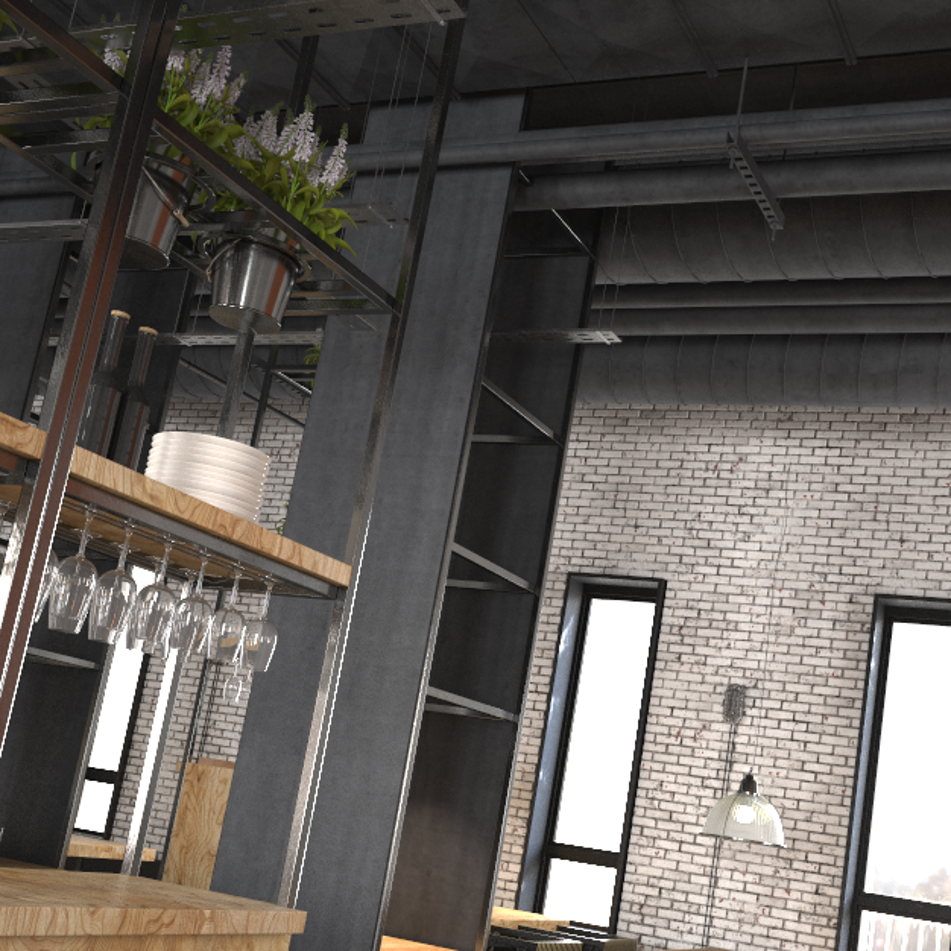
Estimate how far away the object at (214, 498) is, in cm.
385.8
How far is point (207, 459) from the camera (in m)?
3.855
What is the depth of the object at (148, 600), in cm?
384.0
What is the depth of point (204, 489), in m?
3.841
